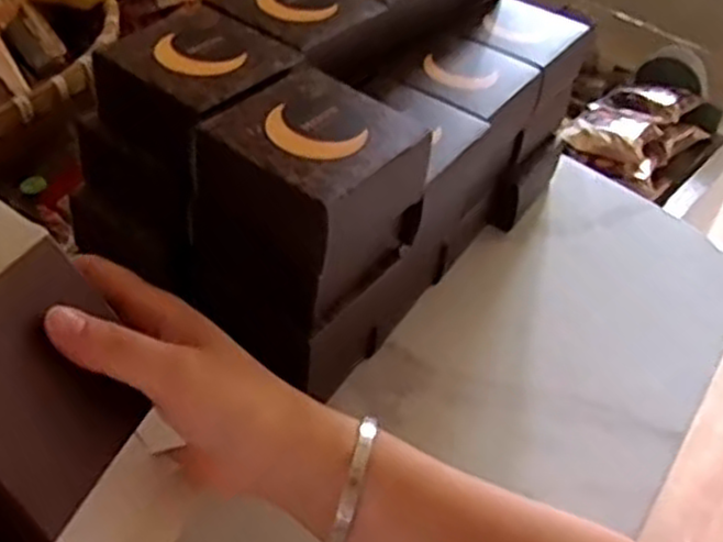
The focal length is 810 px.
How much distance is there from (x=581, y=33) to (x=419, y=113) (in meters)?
0.18

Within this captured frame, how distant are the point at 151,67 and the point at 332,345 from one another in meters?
0.19

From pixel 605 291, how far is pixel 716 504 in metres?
0.84

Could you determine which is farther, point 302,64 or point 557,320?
point 557,320

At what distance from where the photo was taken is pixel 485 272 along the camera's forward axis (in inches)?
24.09

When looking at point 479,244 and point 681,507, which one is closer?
point 479,244

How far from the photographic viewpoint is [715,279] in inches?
24.02

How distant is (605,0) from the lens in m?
0.96

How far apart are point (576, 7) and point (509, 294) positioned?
54.1 cm

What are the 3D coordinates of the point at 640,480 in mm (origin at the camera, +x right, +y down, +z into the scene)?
(159, 118, 494)

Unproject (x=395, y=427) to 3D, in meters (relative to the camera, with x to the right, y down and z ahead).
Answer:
(0.019, 0.090, 0.498)

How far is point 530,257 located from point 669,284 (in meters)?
0.10

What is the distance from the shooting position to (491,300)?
58.6 centimetres

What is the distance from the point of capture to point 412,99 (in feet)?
1.66

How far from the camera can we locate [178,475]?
1.276 feet

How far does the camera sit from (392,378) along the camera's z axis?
52.8cm

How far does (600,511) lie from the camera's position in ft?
1.56

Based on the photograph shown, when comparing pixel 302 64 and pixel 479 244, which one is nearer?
pixel 302 64

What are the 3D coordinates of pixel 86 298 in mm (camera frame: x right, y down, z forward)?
(-115, 11, 338)

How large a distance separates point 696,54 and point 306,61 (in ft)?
2.08

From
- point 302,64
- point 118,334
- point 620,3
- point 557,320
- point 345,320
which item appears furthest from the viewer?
point 620,3

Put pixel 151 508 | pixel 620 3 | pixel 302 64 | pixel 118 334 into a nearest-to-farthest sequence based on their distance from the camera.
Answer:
pixel 118 334
pixel 151 508
pixel 302 64
pixel 620 3

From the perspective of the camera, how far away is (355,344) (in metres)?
0.51
